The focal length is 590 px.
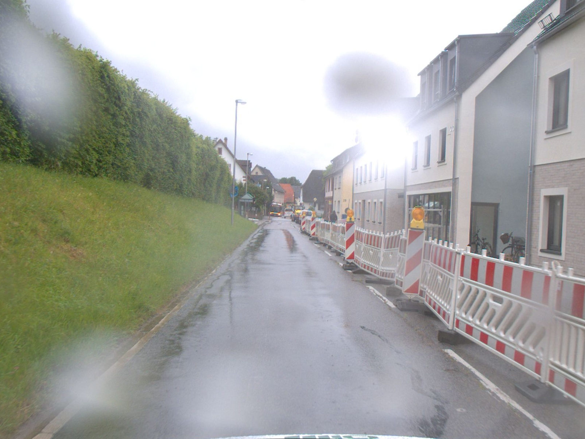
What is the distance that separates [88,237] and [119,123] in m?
11.3

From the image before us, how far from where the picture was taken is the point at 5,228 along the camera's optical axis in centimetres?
760

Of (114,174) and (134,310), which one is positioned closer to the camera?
(134,310)

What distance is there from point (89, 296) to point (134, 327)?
863mm

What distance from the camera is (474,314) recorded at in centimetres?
684

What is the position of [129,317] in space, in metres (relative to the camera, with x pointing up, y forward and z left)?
(-1.13, 7.19, 1.97)

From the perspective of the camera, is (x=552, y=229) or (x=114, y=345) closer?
(x=114, y=345)

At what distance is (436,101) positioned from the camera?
27474 mm

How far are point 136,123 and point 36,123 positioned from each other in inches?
331

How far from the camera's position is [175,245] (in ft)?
51.2

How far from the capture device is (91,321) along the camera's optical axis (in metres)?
6.48

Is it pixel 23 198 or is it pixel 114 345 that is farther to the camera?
pixel 23 198

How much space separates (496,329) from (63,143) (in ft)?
41.4

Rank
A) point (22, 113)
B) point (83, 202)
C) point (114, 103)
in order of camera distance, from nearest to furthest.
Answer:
point (83, 202)
point (22, 113)
point (114, 103)

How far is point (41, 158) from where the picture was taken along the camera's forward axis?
14985 mm

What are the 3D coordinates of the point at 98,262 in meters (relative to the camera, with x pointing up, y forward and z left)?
(-0.64, 9.32, 3.05)

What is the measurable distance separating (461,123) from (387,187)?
14664mm

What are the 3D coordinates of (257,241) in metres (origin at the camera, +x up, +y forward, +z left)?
(-0.60, 16.82, 1.00)

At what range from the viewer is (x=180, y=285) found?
10838 mm

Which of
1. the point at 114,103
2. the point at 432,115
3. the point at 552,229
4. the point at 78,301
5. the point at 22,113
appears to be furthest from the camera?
the point at 432,115

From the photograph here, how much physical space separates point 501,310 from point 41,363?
14.7ft

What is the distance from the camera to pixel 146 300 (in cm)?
843

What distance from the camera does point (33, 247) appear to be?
778 cm
